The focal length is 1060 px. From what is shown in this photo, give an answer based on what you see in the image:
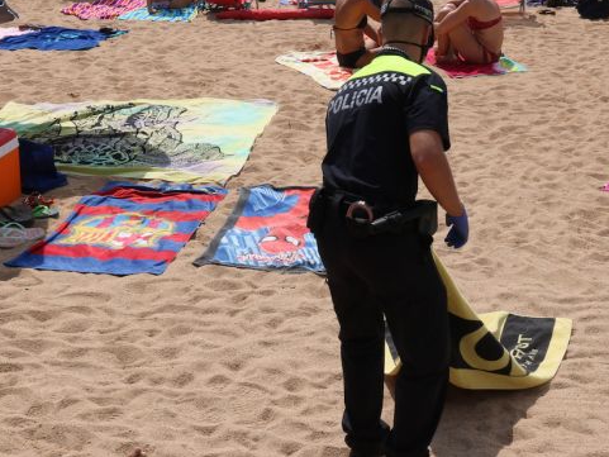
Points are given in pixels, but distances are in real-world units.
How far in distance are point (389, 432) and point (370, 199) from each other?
97 cm

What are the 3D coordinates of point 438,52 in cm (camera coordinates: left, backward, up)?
(-131, -1036, 172)

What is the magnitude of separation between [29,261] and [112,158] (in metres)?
1.76

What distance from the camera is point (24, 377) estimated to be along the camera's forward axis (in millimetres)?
4563

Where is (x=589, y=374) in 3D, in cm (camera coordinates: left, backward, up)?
(-123, -452, -63)

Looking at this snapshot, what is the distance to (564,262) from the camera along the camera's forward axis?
5.82 metres

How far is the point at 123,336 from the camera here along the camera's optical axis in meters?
5.01

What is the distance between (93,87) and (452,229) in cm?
647

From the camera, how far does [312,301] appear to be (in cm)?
536

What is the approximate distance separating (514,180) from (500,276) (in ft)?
5.41

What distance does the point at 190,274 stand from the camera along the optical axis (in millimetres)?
5740

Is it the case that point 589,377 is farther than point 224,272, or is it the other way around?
point 224,272

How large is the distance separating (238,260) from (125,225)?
0.89 metres

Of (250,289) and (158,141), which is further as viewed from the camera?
(158,141)

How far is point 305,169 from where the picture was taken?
24.3 feet

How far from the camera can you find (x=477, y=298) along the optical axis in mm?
5328

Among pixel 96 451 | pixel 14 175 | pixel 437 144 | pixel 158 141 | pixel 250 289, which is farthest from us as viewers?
pixel 158 141

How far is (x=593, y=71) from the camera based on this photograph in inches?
388

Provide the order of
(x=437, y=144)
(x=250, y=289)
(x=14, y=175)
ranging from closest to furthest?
(x=437, y=144) → (x=250, y=289) → (x=14, y=175)

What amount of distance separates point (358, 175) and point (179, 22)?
31.0 ft

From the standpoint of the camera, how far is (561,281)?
5.55 metres

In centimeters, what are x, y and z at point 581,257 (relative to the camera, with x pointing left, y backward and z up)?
(-155, -589, -16)

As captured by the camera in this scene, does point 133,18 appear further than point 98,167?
Yes
